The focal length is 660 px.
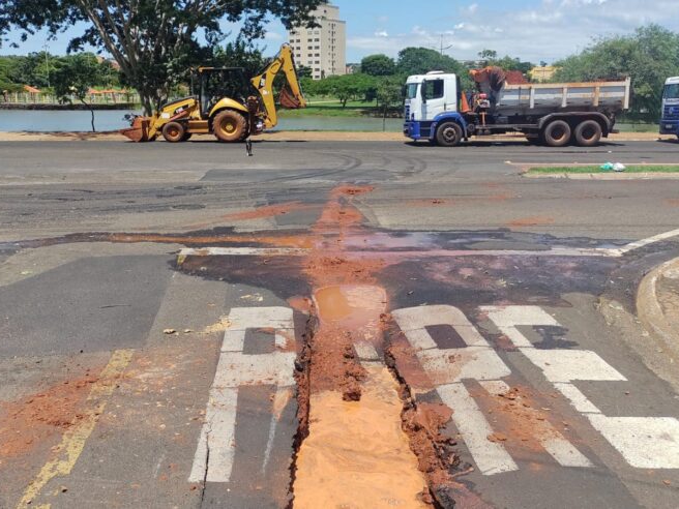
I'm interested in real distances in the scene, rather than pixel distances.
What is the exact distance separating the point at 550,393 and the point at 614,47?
183 feet

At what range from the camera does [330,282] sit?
25.1ft

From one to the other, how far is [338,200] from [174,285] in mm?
6213

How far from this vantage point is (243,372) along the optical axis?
16.9 ft

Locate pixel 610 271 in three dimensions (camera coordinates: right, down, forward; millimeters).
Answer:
(3425, 216, 8239)

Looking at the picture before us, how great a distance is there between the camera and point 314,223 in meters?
11.0

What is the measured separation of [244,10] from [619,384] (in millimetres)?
31470

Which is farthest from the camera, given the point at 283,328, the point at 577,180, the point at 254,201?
the point at 577,180

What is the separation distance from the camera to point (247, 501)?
139 inches

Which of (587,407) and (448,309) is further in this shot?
(448,309)

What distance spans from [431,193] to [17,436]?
10965 mm

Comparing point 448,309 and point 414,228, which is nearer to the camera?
point 448,309

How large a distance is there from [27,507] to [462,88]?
81.5 feet

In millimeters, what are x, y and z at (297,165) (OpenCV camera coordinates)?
(-1214, -2596, 19059)

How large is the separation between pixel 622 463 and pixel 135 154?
20.1 meters

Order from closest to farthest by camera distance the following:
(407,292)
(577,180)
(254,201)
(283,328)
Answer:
(283,328), (407,292), (254,201), (577,180)

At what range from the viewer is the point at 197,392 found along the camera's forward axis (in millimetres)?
4826

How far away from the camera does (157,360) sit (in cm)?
542

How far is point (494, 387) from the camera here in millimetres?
4947

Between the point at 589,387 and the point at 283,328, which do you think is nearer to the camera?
the point at 589,387

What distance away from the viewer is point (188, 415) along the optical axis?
4486 millimetres

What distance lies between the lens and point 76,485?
367 cm

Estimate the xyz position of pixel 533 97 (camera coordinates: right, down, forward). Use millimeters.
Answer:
(7638, -6171, 25682)
